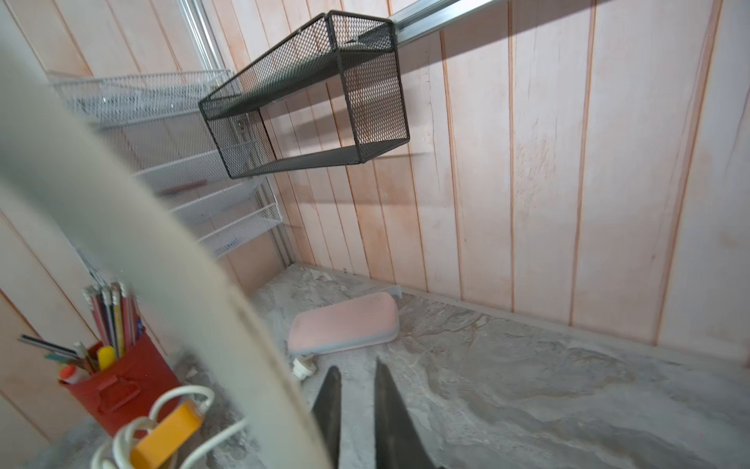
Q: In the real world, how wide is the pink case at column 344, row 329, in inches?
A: 2.7 inches
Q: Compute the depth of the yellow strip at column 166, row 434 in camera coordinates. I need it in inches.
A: 11.2 inches
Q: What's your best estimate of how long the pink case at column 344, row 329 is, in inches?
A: 6.7 inches
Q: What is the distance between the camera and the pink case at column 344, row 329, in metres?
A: 0.390 metres
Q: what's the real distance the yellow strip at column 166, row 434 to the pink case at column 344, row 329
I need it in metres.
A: 0.226 metres
